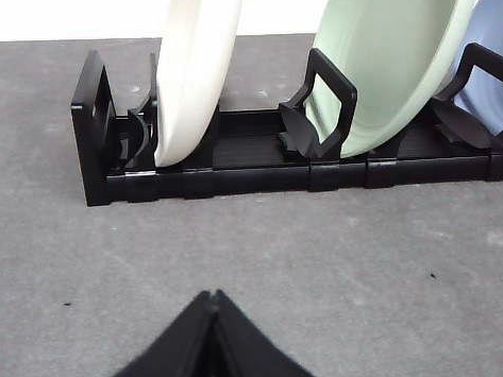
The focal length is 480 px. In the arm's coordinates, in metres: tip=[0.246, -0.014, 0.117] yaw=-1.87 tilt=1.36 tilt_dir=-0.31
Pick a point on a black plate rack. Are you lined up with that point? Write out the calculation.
Black plate rack: pixel (265, 150)
Spot straight below the gripper: below the picture
Error right in the picture ≈ 0.048 m
Error up in the picture ≈ 0.294 m
Picture right, in the arm's axes = (cos(yaw), sin(yaw)) = (cos(-1.87), sin(-1.87)) = (-0.295, -0.956)
Picture up, in the arm's axes = (-sin(yaw), cos(yaw)) = (0.956, -0.295)
Move = error right * picture right + error up * picture up = 0.048 * (-0.295, -0.956) + 0.294 * (0.956, -0.295) = (0.267, -0.133) m
New position = tip + move = (0.246, -0.014) + (0.267, -0.133) = (0.513, -0.147) m
Distance to move = sqrt(0.267^2 + (-0.133)^2) = 0.298 m
Lined up (within 0.02 m)? 0.298 >= 0.02, so no
